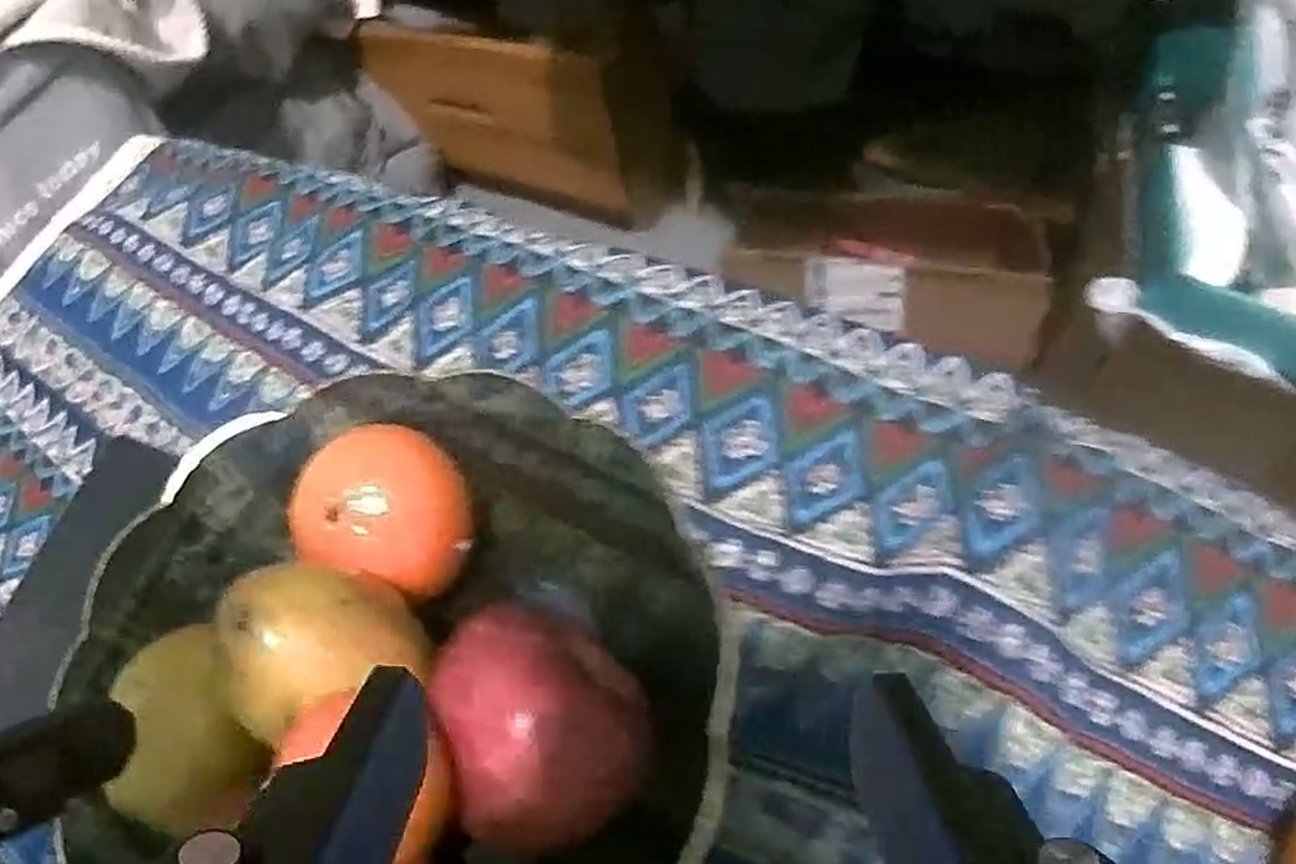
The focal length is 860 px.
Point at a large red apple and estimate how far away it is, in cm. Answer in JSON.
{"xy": [544, 719], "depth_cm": 22.1}
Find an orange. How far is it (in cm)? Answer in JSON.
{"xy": [381, 506], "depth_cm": 27.8}
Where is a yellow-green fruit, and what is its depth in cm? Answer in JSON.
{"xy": [304, 631], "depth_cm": 22.4}
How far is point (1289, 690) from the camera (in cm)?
23.4
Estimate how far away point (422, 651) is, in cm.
24.5
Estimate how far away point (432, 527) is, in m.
0.283
